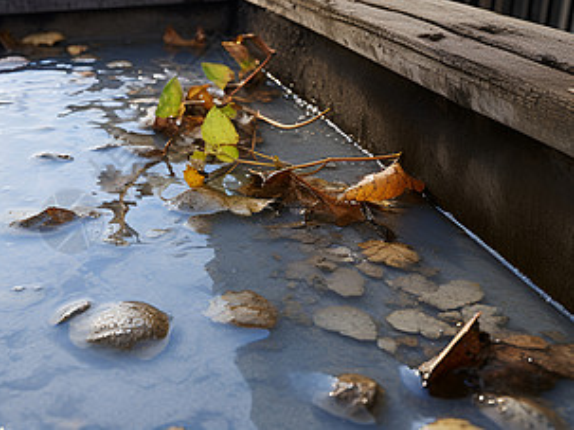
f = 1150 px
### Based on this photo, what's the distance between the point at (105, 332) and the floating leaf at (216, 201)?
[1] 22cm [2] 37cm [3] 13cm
[1]

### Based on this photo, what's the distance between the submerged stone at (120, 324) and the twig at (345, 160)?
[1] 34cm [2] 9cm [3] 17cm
[1]

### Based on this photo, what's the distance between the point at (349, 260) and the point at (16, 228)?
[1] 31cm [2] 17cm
[1]

